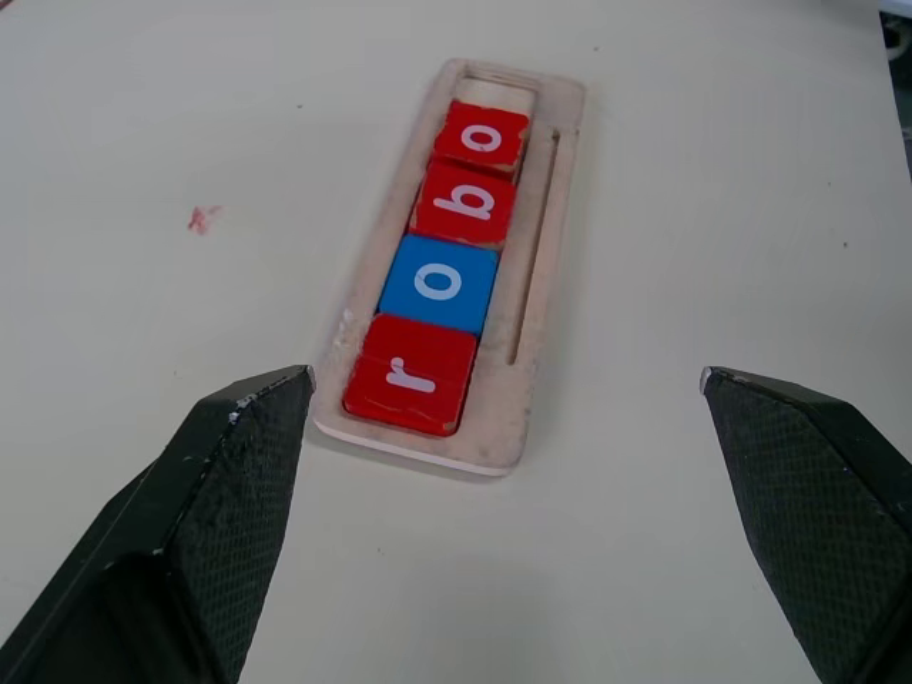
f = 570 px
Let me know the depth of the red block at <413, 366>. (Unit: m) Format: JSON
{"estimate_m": 0.157}

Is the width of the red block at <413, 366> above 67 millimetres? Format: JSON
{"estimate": false}

